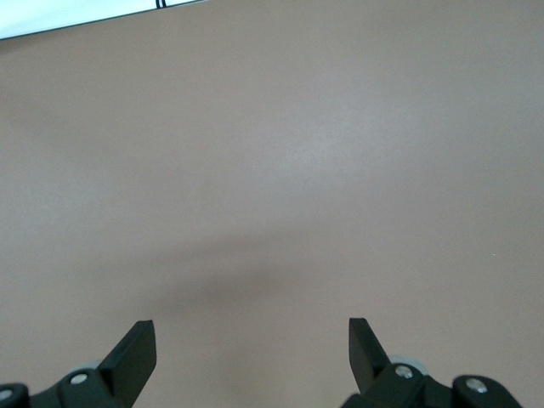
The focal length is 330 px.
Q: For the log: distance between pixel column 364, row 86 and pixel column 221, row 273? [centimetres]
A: ~46.4 centimetres
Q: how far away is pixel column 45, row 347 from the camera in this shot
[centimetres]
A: About 67.8 centimetres.
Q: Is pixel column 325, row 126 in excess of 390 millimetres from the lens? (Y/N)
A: Y
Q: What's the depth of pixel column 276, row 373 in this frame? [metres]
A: It's 0.667 metres away.
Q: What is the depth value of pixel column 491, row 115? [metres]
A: 0.628 metres, roughly.
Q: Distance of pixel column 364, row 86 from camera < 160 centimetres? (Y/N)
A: Y
